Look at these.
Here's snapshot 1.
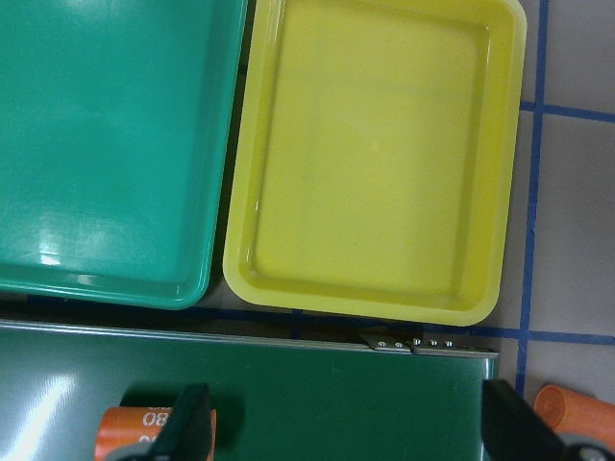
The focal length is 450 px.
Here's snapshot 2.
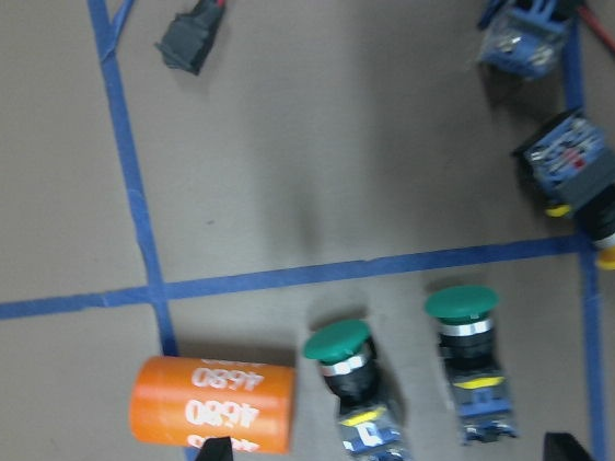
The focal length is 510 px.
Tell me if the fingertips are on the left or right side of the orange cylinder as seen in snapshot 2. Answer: Right.
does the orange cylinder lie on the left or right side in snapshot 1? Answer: Right.
